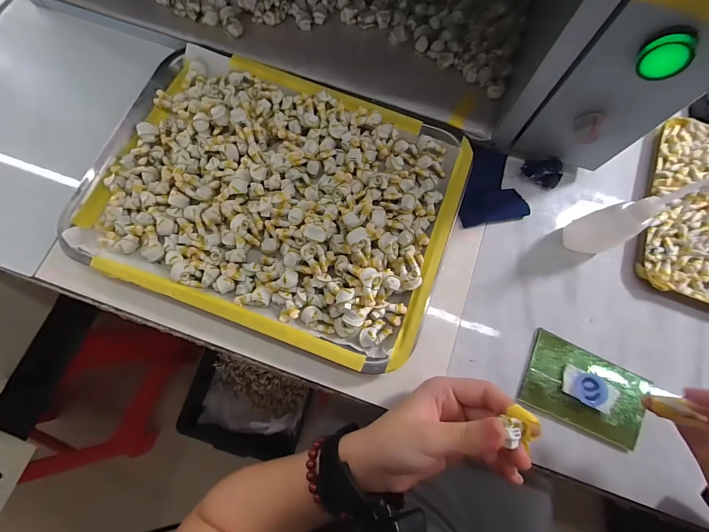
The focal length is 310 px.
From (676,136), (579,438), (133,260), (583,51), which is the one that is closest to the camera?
(583,51)

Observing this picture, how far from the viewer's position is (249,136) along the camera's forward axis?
1.029 feet

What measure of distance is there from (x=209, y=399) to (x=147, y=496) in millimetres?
304

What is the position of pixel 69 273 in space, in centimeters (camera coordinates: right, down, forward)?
(-27.9, 0.8, 30.7)

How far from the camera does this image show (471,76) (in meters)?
0.331

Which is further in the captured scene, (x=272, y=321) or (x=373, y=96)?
(x=373, y=96)

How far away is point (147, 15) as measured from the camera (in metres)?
0.361

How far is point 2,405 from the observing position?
439 millimetres

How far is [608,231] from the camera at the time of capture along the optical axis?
0.270 meters

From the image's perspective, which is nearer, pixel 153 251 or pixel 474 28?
pixel 153 251

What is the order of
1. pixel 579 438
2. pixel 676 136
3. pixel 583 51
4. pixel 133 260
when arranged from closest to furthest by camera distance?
pixel 583 51 → pixel 579 438 → pixel 133 260 → pixel 676 136

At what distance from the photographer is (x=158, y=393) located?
964 mm

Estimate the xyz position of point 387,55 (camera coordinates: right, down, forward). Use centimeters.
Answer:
(3.7, -23.5, 35.0)

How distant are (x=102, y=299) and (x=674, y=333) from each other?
0.540 m

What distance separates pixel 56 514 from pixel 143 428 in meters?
0.228

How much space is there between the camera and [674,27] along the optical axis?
196 mm

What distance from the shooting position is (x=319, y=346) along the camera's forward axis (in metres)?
0.275

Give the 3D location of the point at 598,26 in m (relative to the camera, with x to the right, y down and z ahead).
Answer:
(0.160, -0.158, 0.207)

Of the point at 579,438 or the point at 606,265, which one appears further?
the point at 606,265

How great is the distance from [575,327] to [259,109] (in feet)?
1.234

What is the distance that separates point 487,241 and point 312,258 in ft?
0.580

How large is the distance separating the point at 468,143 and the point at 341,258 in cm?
17.8

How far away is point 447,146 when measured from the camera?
32.8 cm
